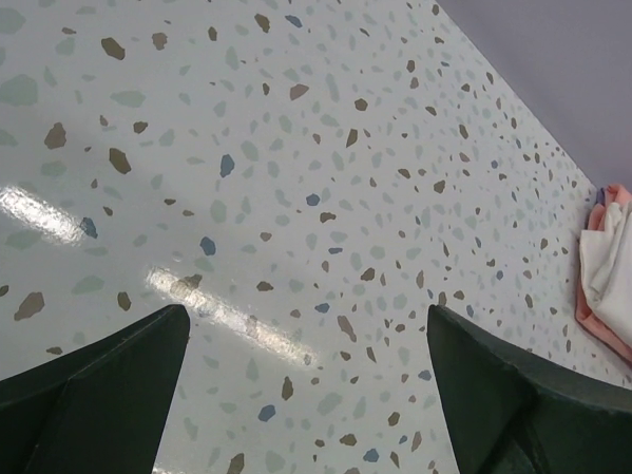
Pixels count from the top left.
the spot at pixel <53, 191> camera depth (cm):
29.0
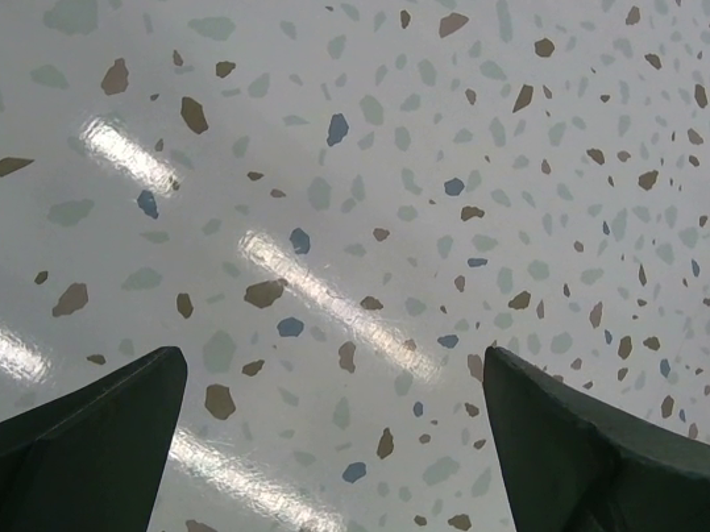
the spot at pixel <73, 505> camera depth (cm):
8.9
